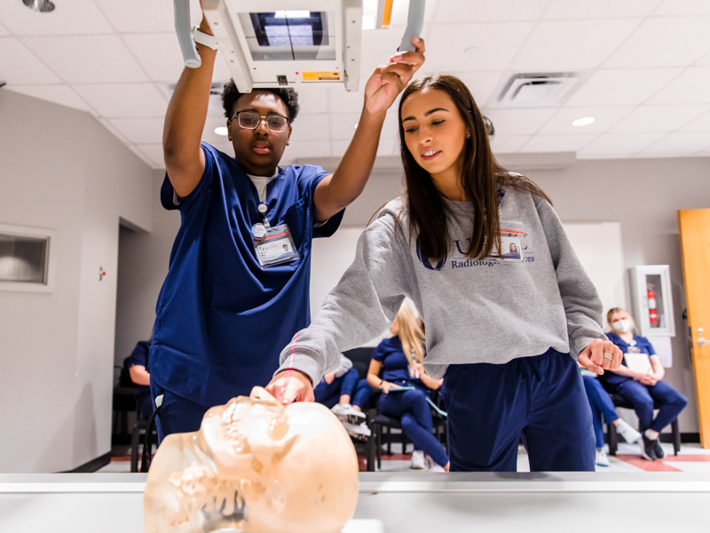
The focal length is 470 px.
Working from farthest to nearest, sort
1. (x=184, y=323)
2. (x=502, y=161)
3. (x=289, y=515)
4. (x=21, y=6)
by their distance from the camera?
(x=502, y=161)
(x=21, y=6)
(x=184, y=323)
(x=289, y=515)

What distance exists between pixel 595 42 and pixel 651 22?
32cm

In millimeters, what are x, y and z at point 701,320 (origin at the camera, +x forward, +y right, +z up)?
(4711, 3479, -539)

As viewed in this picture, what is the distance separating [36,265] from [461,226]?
142 inches

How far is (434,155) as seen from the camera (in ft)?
3.43

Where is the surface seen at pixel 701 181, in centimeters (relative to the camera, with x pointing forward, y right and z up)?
(530, 391, 96)

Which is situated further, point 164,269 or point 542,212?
point 164,269

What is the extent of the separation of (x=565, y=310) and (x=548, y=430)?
26 centimetres

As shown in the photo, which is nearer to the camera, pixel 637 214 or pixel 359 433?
pixel 359 433

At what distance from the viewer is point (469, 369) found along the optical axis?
1.02 m

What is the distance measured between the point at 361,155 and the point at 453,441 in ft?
2.27

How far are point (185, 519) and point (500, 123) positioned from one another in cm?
450

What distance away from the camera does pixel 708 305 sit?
4734 millimetres

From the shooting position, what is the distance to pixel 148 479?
1.72ft

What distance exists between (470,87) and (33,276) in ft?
12.0

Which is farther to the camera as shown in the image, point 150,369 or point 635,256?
point 635,256

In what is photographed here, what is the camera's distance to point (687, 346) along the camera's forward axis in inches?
196

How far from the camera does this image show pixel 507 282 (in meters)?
1.01

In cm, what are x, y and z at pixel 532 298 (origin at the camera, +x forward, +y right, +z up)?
(100, 38, -7)

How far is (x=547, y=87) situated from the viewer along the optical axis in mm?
3787

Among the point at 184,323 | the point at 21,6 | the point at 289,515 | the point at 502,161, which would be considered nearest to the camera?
the point at 289,515

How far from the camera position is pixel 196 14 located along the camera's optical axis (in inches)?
105

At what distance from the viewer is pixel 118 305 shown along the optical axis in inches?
206
